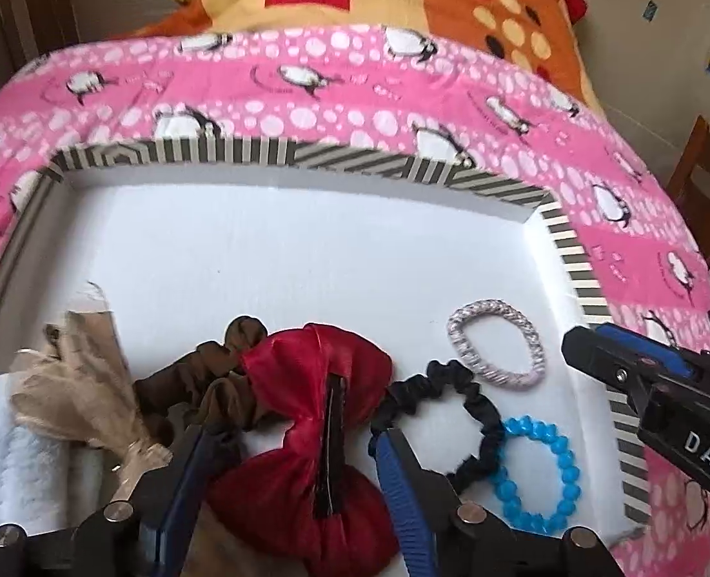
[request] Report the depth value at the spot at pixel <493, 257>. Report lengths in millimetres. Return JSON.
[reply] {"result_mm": 250}
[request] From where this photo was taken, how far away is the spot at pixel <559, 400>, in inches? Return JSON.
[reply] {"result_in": 8.0}
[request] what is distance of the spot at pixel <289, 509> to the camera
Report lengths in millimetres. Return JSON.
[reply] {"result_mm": 121}
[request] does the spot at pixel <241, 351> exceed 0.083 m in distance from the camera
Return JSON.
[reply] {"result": true}
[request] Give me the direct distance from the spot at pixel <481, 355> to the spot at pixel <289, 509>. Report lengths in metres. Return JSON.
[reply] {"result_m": 0.131}
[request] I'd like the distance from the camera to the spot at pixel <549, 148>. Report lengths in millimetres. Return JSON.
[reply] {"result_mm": 336}
